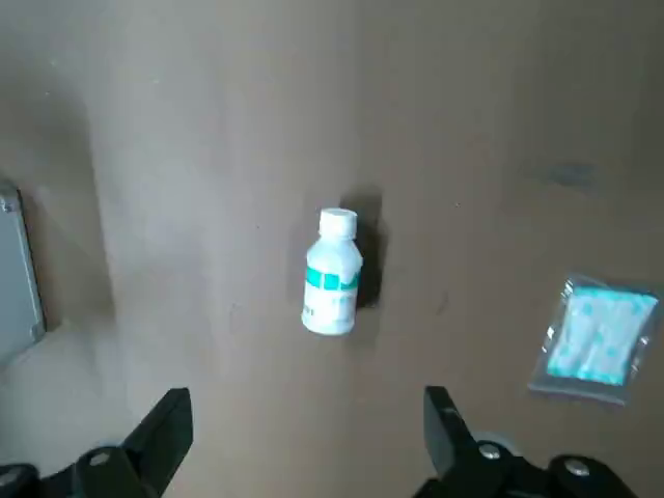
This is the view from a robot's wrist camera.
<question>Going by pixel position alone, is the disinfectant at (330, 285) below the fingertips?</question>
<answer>No.</answer>
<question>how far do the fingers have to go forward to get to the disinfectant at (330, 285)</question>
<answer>Something like 16.6 centimetres.</answer>
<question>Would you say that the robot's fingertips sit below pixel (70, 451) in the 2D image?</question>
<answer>No.</answer>
